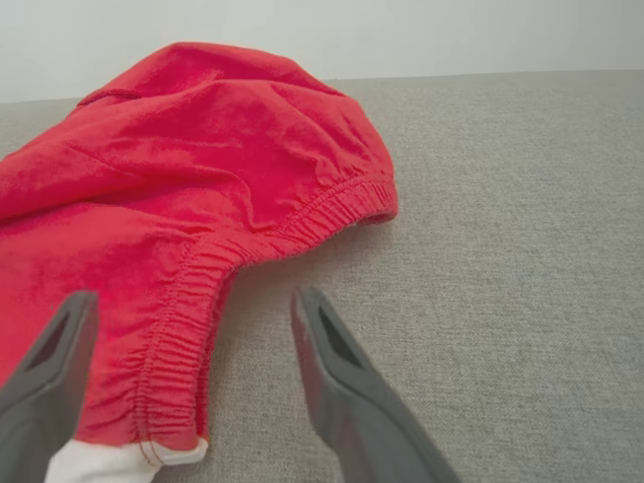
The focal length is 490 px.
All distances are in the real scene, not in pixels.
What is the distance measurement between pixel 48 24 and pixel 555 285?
65.7cm

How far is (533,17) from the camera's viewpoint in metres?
0.625

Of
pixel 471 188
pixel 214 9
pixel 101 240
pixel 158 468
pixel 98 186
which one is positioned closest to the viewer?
pixel 158 468

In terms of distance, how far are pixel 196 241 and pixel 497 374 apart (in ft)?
0.393

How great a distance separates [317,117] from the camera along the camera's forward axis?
22.8cm

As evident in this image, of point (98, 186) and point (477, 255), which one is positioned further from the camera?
point (477, 255)

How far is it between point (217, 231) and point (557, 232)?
0.166 meters

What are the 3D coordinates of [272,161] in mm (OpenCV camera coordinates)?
(-22, -35, 219)

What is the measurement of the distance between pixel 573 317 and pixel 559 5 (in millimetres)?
523

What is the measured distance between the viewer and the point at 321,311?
0.342ft

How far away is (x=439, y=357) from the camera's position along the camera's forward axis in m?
0.195

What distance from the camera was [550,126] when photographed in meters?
0.356

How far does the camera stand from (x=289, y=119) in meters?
0.219

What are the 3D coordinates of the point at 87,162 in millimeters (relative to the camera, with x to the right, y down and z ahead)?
(-101, -36, 200)

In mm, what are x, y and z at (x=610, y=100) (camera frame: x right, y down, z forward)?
(203, -99, 406)

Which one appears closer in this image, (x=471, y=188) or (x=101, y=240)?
(x=101, y=240)

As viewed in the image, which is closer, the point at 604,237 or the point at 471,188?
the point at 604,237

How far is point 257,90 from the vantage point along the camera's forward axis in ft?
0.727

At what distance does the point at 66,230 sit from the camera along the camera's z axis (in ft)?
0.616

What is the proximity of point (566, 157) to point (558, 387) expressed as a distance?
0.172 meters

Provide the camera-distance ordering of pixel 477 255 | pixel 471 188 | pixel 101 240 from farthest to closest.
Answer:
pixel 471 188 → pixel 477 255 → pixel 101 240

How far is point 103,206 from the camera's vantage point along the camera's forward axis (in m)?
0.200

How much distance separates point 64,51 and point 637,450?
706mm
